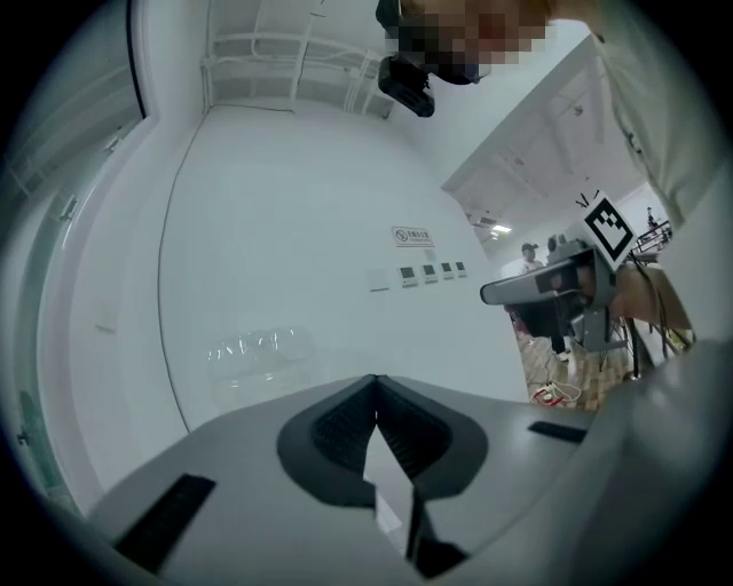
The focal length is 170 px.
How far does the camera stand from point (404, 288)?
0.740 m

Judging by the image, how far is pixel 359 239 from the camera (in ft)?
2.378

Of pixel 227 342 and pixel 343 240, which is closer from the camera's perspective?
pixel 227 342

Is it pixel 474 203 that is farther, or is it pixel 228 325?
pixel 474 203

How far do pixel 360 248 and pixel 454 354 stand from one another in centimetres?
64.7

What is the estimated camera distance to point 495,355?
862 mm

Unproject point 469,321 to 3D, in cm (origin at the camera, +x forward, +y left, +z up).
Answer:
(84.4, -53.4, -15.5)

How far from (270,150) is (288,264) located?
69.8 cm

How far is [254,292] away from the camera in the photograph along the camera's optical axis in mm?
499

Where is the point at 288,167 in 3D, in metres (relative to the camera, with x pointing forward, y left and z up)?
(0.692, 0.396, 0.610)

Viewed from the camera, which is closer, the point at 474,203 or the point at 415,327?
the point at 415,327

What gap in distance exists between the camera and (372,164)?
94.6cm

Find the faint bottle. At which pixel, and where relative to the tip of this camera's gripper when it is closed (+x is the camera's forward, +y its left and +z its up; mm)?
[258, 349], offset (160, 206, -50)

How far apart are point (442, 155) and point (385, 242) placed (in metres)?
1.163

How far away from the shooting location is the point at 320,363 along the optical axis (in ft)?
1.713

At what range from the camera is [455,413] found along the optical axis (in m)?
0.060

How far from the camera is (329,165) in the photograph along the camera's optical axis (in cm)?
80.1

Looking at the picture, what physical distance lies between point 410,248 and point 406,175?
0.630 metres
